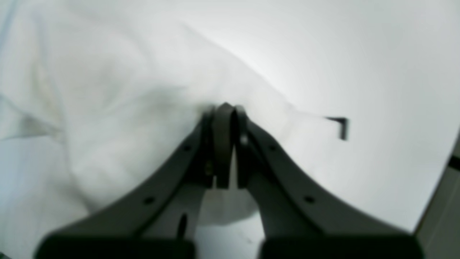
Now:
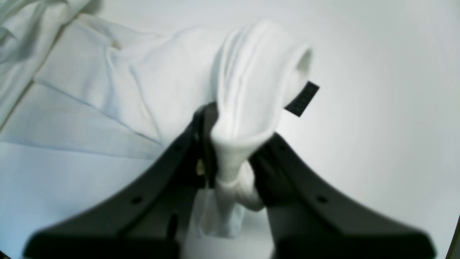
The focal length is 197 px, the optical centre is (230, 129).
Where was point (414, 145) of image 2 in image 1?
[382, 121]
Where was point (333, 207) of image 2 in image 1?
on the gripper
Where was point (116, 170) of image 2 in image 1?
[22, 141]
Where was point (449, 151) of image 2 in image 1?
[419, 129]
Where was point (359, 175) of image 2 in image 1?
[315, 152]
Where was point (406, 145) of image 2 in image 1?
[373, 119]
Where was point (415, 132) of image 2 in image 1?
[387, 105]
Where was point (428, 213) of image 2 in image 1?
[383, 194]
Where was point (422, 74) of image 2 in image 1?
[409, 31]
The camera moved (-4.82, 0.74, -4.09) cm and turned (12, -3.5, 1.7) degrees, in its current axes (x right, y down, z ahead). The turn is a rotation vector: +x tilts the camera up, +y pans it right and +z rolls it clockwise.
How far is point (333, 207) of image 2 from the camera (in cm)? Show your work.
Match in image 1: it moves with the camera, so can't triangulate
Depth ≈ 5.5 cm
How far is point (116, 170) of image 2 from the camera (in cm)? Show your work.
Match in image 1: (22, 141)
Lens distortion: too large to triangulate
Depth ≈ 21.8 cm
